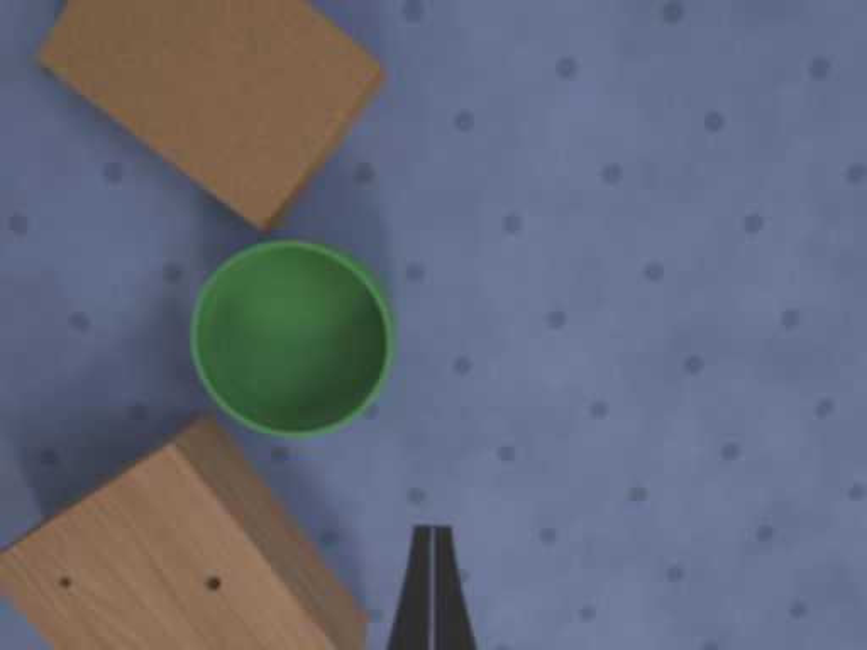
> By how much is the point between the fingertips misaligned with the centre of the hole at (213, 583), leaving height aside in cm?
About 12.4cm.
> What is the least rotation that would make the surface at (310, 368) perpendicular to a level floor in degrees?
About 90°.
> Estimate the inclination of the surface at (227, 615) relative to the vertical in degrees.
About 90°.
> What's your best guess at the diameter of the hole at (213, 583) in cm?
About 0.7cm.
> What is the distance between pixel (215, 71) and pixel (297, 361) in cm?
About 14.0cm.
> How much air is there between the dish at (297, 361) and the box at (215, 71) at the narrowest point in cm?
About 0.6cm.
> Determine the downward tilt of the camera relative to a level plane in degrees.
About 80°.
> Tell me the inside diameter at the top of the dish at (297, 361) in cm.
About 8.8cm.
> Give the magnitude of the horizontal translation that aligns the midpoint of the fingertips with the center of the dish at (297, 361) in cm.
About 8.0cm.
